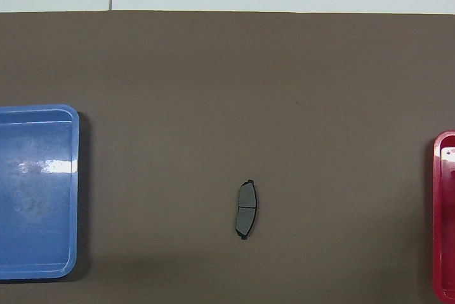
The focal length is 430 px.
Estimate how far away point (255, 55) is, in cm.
88.6
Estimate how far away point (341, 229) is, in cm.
85.0
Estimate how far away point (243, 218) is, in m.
0.842
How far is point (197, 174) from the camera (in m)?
0.864
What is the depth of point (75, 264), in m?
0.820
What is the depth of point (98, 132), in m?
0.871
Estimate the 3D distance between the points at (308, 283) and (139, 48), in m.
0.584
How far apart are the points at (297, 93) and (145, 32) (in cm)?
33.7
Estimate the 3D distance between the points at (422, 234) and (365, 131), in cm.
23.2
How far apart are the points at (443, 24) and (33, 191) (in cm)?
88.6
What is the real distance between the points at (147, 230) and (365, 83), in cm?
52.4
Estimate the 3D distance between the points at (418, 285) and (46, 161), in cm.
76.9
